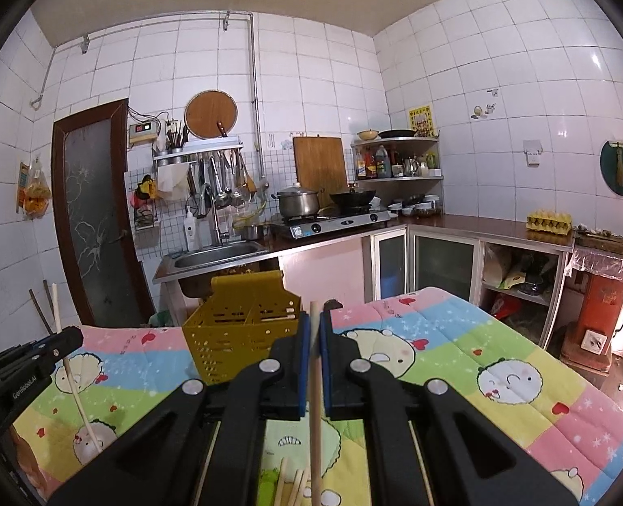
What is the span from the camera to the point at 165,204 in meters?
1.401

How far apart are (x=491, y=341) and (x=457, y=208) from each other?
5.864ft

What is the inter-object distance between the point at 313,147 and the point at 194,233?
3.543 ft

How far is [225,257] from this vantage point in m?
1.245

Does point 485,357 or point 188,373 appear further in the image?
point 188,373

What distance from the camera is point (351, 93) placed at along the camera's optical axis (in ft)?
6.263

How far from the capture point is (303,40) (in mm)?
1596

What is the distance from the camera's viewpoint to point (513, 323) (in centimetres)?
110.8

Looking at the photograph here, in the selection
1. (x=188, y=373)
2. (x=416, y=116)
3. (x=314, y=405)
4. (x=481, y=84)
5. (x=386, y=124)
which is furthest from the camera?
(x=386, y=124)

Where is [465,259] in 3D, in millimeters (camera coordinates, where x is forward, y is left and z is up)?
(1247, -885, -38)

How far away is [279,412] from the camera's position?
6.3 cm

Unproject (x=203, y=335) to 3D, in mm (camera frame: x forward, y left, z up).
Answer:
(273, 131, -101)

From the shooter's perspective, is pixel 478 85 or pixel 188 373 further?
pixel 478 85

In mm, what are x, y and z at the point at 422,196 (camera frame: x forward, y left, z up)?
(1933, -940, 477)

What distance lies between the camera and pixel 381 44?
1.851 meters

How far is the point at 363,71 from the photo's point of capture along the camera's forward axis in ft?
6.330

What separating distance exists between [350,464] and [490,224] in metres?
1.660

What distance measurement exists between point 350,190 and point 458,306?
1323 millimetres

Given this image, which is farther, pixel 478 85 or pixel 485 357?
pixel 478 85

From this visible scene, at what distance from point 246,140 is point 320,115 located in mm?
658

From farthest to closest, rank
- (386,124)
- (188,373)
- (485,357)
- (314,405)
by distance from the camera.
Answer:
(386,124) > (188,373) > (485,357) > (314,405)

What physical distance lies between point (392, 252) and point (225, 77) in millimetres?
1720

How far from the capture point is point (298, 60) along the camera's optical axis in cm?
162.3
